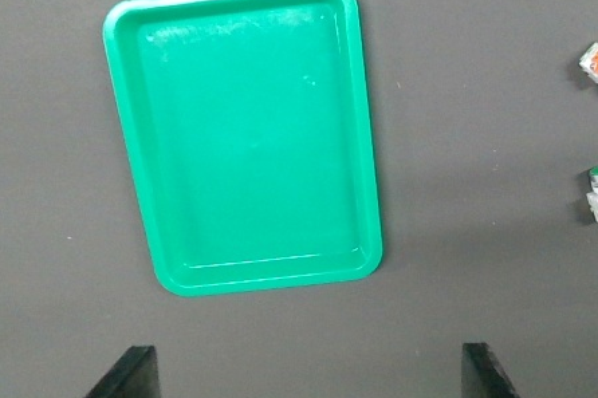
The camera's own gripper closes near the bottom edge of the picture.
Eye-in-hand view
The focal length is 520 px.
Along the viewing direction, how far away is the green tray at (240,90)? 22.4 inches
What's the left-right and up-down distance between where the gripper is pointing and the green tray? 4.1 inches to the left, 5.0 inches up
